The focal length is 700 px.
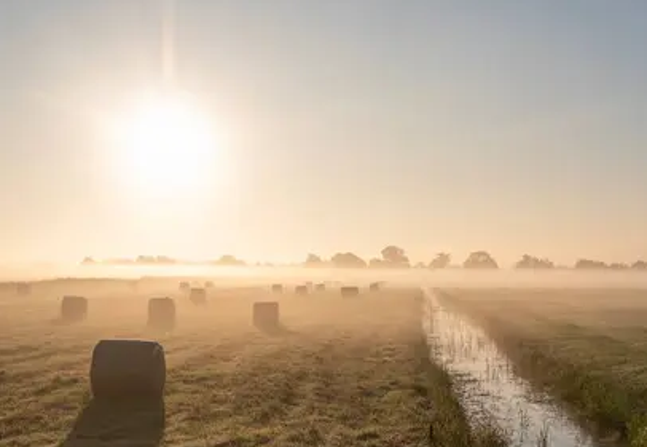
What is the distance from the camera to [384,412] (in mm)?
22972

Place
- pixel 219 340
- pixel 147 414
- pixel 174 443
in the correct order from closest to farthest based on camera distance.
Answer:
pixel 174 443, pixel 147 414, pixel 219 340

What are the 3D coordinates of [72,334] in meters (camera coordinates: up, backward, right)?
(-6.88, -44.67, -15.46)

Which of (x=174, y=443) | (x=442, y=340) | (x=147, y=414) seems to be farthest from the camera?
(x=442, y=340)

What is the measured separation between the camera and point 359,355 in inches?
1468

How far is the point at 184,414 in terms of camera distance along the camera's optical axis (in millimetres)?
22029

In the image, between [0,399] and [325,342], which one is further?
[325,342]

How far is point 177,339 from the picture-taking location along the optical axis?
42717mm

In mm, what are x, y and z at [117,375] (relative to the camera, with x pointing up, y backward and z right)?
(-4933, -23225, -6637)

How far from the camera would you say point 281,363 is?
1297 inches

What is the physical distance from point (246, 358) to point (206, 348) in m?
3.93

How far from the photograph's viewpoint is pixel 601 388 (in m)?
25.5

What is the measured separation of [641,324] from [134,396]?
146 ft

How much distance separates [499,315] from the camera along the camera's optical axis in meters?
71.3

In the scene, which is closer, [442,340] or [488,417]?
[488,417]

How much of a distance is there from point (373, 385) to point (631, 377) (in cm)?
1066

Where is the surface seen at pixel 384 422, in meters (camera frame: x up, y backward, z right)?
(-6.09, -21.46, 1.89)

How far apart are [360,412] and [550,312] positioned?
57.5 metres

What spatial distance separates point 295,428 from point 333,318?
1678 inches

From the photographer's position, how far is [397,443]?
744 inches

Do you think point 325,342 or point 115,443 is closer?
point 115,443

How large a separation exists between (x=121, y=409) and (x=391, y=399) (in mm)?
9102

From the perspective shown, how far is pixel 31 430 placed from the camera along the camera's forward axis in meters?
20.0
